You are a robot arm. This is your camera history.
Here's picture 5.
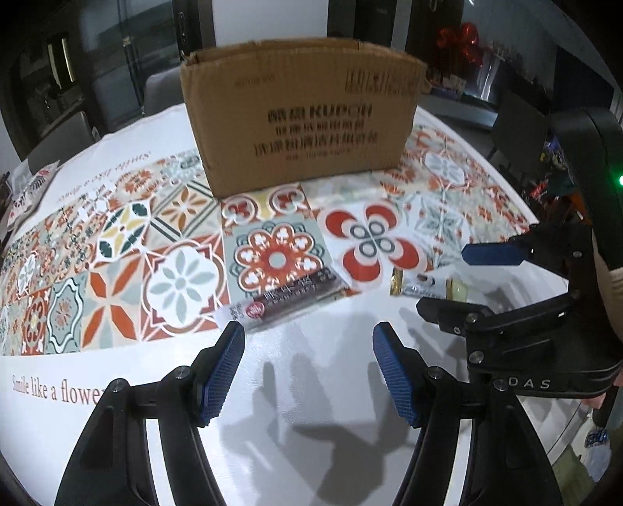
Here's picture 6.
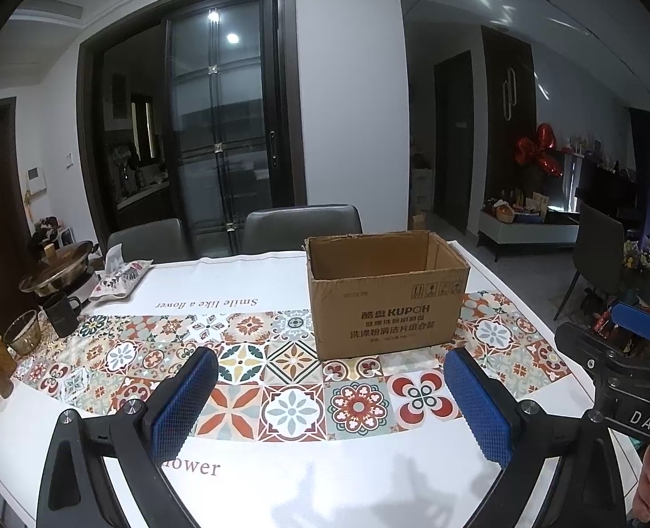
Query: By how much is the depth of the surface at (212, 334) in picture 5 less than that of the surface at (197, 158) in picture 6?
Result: 128.8cm
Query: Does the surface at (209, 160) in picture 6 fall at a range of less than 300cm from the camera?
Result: yes
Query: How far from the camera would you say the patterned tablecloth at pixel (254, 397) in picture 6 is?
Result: 35.7cm
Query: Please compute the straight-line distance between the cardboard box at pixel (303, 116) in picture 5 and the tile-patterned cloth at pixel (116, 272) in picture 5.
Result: 24.8cm
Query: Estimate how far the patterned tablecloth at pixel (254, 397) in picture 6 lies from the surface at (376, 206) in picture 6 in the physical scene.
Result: 137.1cm
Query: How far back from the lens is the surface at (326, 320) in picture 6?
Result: 37.5cm
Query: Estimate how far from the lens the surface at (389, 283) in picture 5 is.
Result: 19.9cm
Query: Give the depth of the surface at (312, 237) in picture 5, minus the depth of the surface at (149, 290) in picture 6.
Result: -43.2cm
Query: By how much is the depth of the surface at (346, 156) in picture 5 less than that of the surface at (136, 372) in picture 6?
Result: 14.0cm
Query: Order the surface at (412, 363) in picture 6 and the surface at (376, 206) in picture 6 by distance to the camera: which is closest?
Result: the surface at (412, 363) in picture 6
